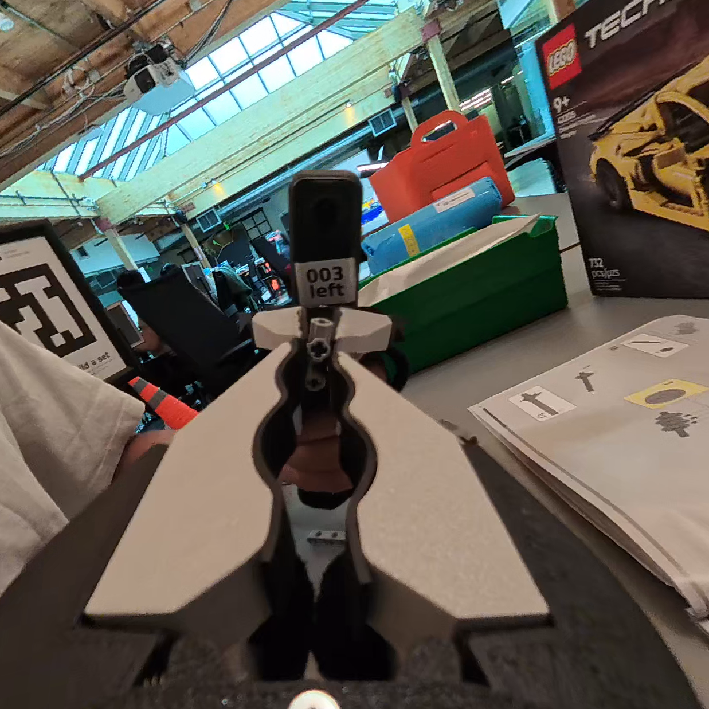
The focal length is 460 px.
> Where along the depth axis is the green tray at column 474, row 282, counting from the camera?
540 mm
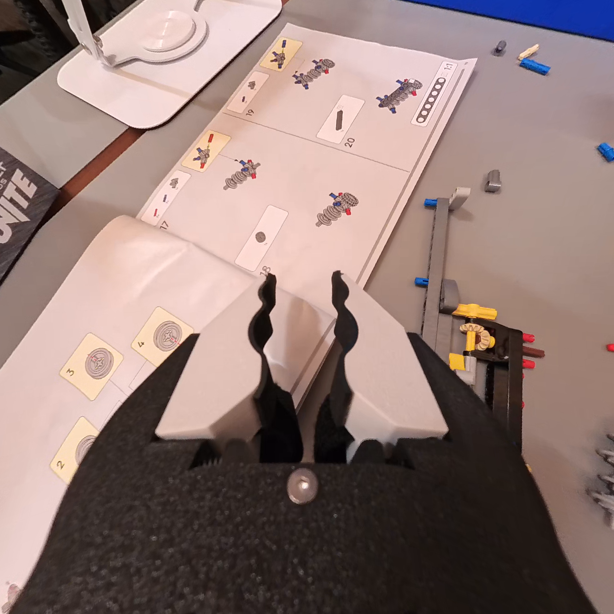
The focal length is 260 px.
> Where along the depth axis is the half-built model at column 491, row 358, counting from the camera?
150 mm
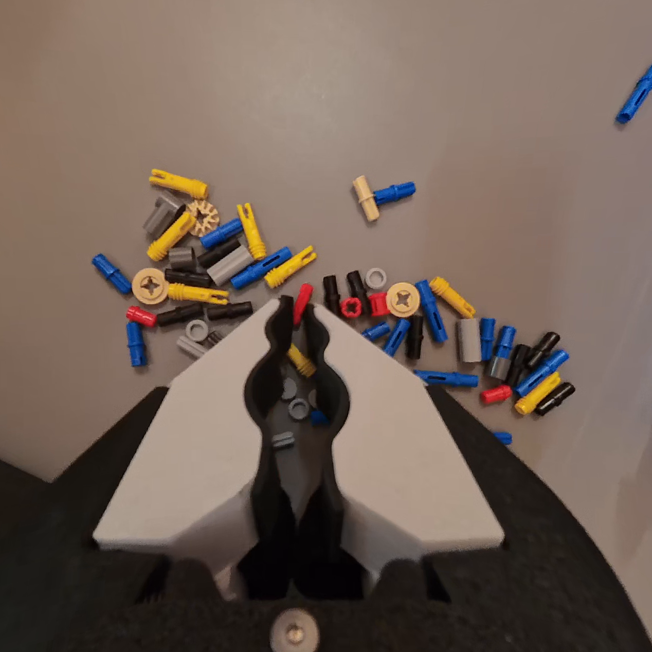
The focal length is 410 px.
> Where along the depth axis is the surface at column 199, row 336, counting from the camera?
148 mm
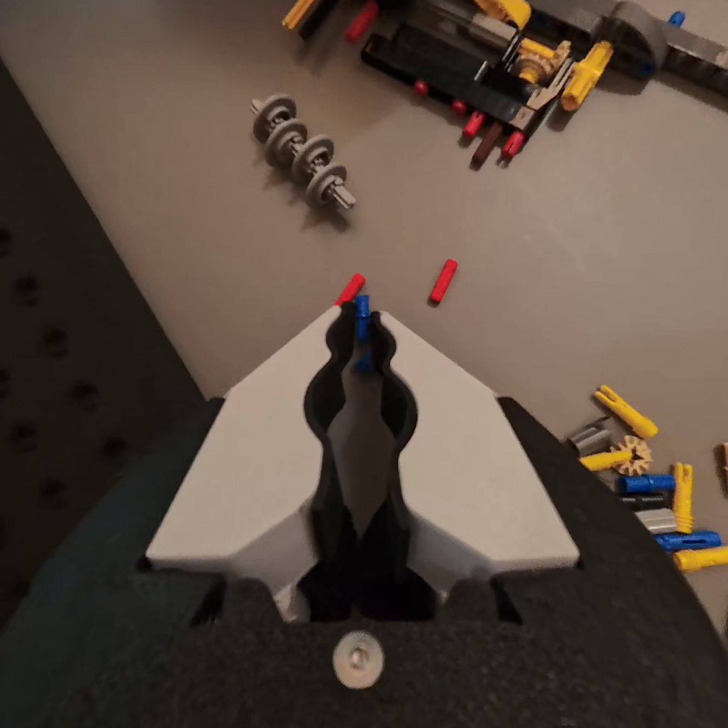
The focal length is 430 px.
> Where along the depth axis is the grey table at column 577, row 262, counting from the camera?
150 mm
